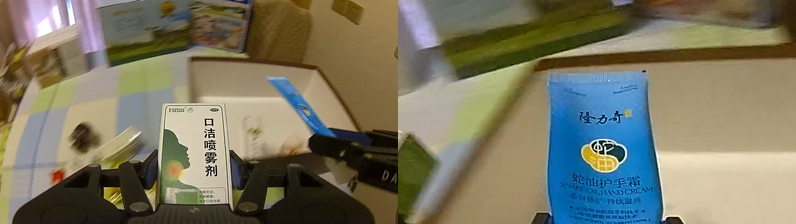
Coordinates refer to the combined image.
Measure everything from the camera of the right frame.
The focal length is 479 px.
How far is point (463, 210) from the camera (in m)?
0.34
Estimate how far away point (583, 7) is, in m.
0.65
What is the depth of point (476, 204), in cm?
35.0
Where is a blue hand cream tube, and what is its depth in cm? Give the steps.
Location: (603, 176)
Opposite edges: (553, 219), (663, 212)
Size in pixels = √((663 − 553)² + (219 − 212)²) = 110 px
Physical size ≈ 3.2 cm
Depth = focal length × physical size ÷ size in pixels = 479 × 3.2 ÷ 110 = 13.9 cm
